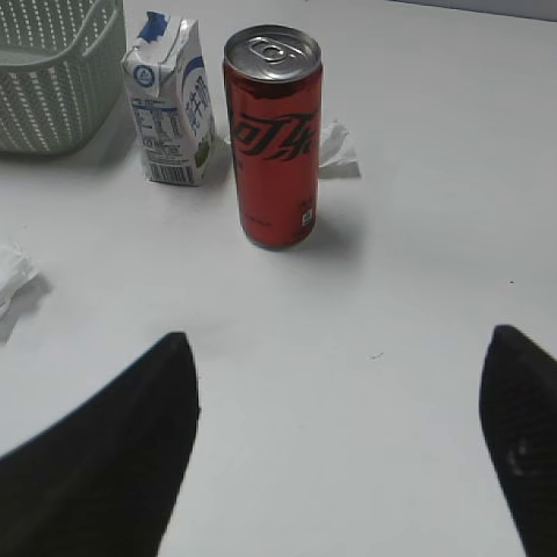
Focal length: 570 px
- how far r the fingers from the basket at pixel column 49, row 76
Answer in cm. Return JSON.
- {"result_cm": 34.9}
